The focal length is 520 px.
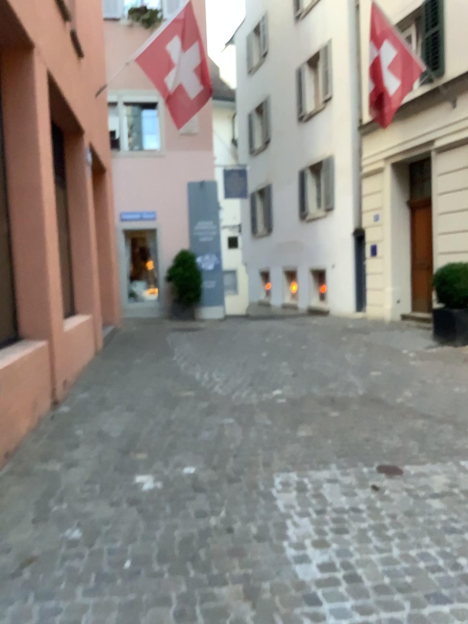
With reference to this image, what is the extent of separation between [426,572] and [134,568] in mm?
1284

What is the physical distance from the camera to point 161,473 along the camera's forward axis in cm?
329

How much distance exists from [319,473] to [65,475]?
1.60m

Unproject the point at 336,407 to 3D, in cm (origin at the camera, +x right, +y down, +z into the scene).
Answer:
(97, 95, 489)

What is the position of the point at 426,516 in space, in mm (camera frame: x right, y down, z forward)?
(1055, 1153, 2844)

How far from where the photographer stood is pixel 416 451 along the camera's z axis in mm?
3861

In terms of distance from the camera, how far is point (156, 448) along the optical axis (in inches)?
146

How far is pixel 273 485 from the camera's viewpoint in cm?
317

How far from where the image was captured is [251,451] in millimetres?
3725

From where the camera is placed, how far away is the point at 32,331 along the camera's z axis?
4.47 metres

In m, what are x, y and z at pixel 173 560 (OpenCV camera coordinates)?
(-0.27, 1.13, 2.31)

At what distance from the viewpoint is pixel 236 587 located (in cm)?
215

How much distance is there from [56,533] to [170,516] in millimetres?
565

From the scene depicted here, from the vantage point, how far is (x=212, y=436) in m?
3.99

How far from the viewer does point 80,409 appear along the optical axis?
4578 mm
